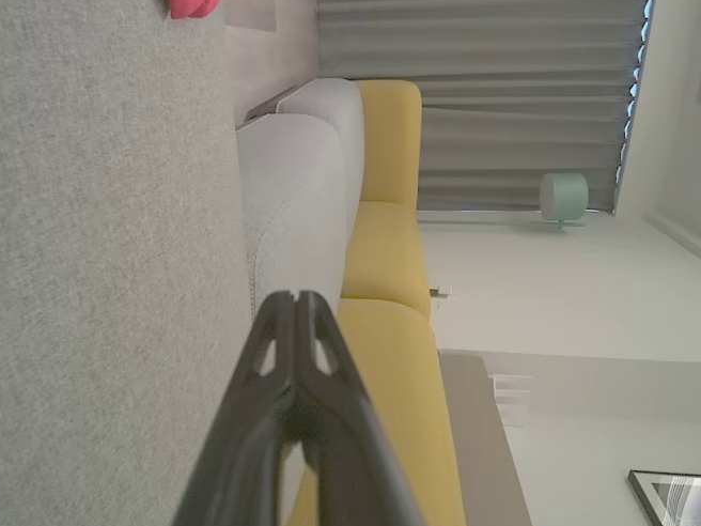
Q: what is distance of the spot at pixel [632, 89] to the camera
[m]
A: 3.54
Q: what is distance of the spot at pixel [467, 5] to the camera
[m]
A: 3.38
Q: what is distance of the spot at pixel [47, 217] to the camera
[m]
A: 0.16
